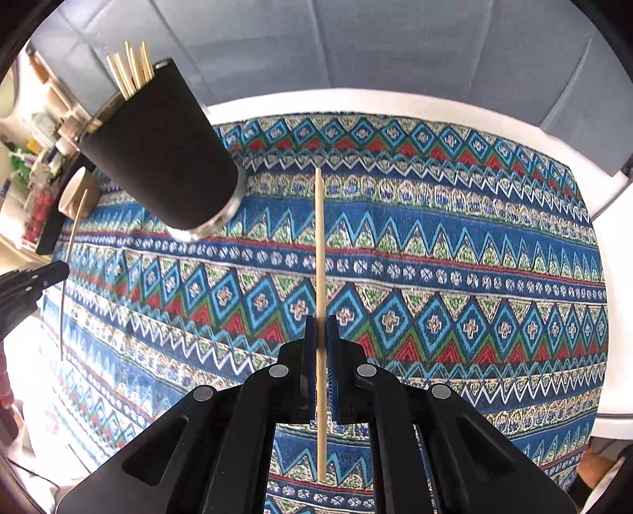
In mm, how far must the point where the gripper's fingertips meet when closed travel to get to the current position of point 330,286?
72

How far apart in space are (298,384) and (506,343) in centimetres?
18.8

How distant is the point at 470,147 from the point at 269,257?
0.841 ft

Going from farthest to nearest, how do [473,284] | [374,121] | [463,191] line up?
[374,121] → [463,191] → [473,284]

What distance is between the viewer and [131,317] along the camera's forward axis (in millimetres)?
219

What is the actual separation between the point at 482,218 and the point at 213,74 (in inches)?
16.14

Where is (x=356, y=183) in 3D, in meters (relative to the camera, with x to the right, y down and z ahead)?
(0.039, -0.077, 0.225)

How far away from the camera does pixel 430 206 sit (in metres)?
0.209

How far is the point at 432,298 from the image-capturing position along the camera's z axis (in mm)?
180

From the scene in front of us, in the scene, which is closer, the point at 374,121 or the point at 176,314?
the point at 176,314

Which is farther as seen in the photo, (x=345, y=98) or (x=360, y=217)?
(x=345, y=98)

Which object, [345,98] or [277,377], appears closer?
[277,377]

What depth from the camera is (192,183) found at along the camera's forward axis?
18.5 cm

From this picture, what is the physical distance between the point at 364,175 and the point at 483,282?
0.151 metres

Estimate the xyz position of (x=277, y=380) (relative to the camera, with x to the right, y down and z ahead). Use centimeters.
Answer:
(-1.3, 3.9, 7.3)

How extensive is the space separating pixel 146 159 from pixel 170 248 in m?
0.126

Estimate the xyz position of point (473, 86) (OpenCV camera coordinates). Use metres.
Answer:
(0.209, -0.235, 0.207)

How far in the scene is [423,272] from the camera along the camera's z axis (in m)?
0.189

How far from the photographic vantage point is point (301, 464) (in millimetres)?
148

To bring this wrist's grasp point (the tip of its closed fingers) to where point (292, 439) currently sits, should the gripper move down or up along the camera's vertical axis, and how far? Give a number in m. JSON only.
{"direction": "down", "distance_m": 0.105}

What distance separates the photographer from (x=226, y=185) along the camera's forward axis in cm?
22.2

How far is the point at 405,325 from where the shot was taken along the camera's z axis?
177 millimetres

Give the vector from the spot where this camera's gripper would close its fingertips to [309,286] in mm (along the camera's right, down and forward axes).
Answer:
(-6, -17, 71)

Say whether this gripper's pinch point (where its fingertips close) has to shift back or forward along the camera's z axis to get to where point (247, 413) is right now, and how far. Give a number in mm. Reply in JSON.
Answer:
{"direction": "back", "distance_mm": 72}

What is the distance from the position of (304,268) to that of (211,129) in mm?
157

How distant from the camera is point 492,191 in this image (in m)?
0.202

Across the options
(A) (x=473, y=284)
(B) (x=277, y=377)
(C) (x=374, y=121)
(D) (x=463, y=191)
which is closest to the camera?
(B) (x=277, y=377)
